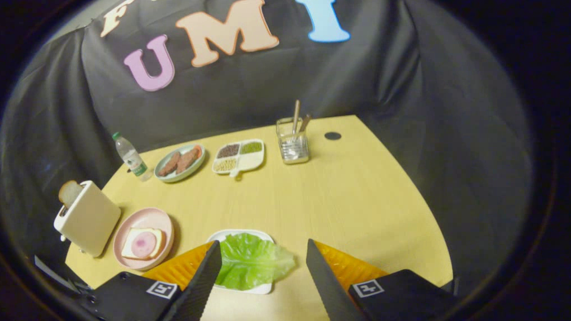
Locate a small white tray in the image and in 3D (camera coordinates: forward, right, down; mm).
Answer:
(263, 235), at (314, -38, 161)

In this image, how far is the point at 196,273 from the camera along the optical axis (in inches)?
3.07

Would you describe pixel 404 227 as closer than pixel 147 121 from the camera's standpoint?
Yes

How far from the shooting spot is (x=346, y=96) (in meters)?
0.691

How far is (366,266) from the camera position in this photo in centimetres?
8.9

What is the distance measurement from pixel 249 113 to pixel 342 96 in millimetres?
404

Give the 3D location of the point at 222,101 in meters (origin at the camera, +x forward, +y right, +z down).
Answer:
(0.722, -0.267, -0.298)

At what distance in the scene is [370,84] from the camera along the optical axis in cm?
64.6

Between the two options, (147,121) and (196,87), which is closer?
(196,87)

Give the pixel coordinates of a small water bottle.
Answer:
(130, 157)

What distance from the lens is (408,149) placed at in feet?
2.387

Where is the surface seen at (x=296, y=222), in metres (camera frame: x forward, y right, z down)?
(0.343, 0.023, 0.140)

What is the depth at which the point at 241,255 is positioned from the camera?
0.277 metres

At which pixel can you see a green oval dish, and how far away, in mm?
(180, 162), 562 mm

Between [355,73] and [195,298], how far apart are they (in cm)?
81.2

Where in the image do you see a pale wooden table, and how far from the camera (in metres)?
(343, 198), 0.381 metres

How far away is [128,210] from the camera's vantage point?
40.9cm

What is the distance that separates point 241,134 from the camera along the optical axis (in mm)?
740

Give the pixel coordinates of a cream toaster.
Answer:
(89, 218)

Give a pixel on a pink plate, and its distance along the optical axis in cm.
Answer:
[161, 220], 34.9 cm

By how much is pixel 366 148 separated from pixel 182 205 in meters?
0.570

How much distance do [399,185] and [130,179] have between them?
0.953 meters

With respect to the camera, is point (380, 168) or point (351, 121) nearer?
point (380, 168)
